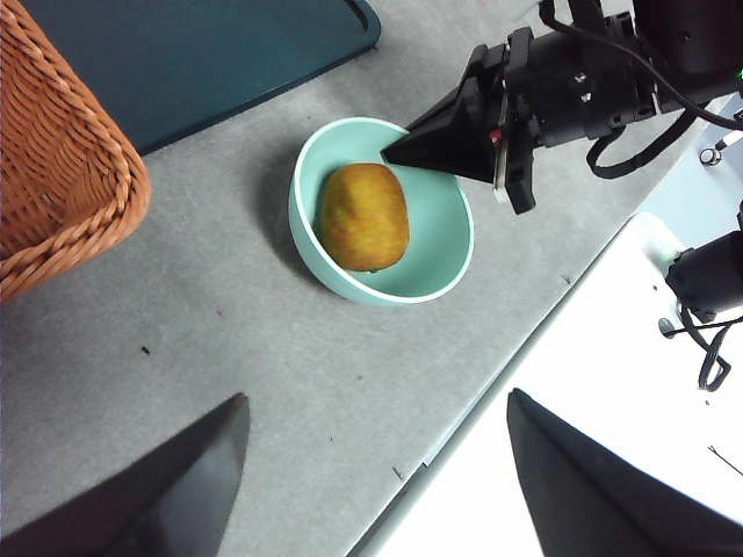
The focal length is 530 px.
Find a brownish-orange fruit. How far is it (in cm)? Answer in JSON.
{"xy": [365, 218], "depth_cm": 31.5}
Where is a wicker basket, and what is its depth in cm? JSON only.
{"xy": [57, 164], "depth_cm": 26.5}
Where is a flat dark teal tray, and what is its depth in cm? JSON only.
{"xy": [185, 57], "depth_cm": 34.9}
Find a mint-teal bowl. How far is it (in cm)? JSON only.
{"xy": [447, 248], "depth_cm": 33.5}
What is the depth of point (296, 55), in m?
0.391
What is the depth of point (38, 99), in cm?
25.3
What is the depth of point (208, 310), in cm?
30.2
